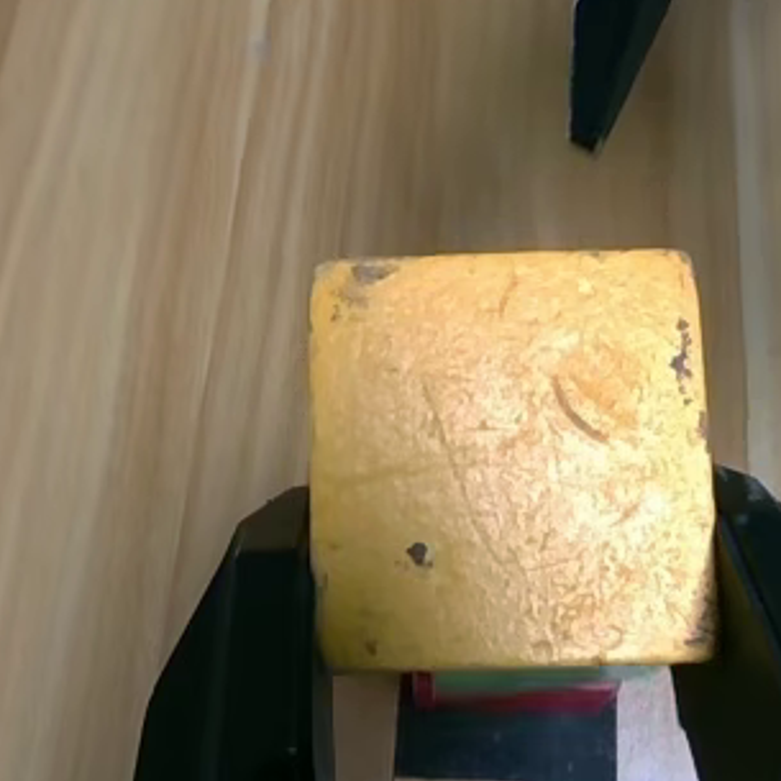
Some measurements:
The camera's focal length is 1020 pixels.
The yellow block measures 40 mm across.
